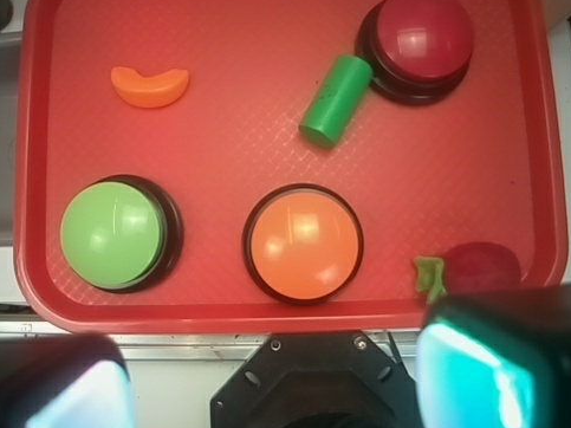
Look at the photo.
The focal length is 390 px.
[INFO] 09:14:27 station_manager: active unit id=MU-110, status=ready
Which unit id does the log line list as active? MU-110
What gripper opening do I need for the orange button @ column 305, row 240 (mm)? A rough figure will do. 82 mm
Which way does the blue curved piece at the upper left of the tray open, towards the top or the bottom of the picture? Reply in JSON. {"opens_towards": "top", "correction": "the curved piece is orange, not blue"}
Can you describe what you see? I see three dome-shaped push buttons with black bases, a green cylinder, an orange crescent-shaped piece and a dark red object with a green top, all on a red tray, with parts of my gripper at the bottom edge.
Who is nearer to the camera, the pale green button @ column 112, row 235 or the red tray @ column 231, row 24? the pale green button
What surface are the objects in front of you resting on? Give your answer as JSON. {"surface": "a red tray with a textured base and raised rim"}
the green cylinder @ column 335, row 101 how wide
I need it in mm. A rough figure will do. 31 mm
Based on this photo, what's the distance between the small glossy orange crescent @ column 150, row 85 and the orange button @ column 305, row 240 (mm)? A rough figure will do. 166 mm
